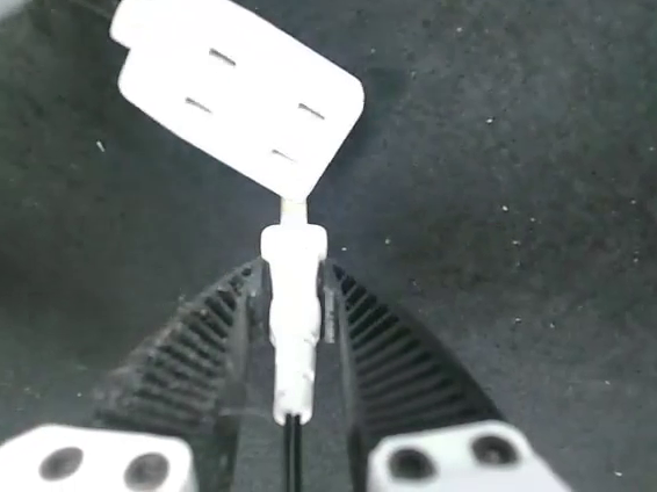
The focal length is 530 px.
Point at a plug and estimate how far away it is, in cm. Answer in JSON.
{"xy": [296, 306], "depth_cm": 12.2}
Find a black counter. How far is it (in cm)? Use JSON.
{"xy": [561, 110], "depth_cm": 12.8}
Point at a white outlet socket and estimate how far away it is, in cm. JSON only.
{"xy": [240, 86], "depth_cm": 11.6}
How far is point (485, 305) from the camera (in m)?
0.15
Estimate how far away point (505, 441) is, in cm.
7.7
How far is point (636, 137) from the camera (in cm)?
13.0
